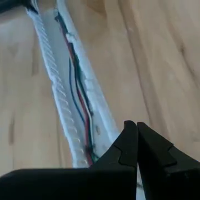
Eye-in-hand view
The distance of the duct near (58, 105) from the point at (191, 16) is about 23.8 cm.
Comparing how far the point at (187, 150) and the point at (137, 9) are from the camera, the farther is the point at (137, 9).
Comparing the point at (27, 188) and the duct near (58, 105), the more distant object is the duct near (58, 105).
The point at (191, 16) sits 24.8 cm from the camera.
Depth comparison of the point at (73, 59) and the point at (104, 151): the farther is the point at (73, 59).
As far as I can tell, the point at (120, 72) is 26.0 cm from the camera.
